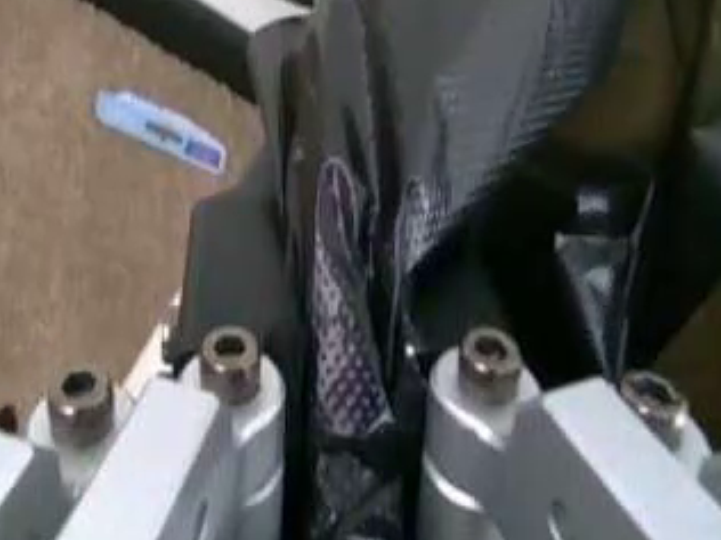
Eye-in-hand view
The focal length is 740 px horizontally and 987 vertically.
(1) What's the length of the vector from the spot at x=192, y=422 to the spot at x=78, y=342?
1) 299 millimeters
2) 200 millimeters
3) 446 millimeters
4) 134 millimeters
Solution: 3)
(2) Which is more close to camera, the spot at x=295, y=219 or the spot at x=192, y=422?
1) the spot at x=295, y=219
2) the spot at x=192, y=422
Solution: 2)
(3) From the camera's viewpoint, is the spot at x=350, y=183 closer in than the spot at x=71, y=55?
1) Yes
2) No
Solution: 1)
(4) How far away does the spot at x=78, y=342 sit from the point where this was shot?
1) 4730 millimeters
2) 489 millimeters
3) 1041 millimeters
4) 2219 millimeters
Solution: 2)
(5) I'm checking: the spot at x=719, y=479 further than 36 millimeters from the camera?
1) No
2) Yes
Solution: 2)
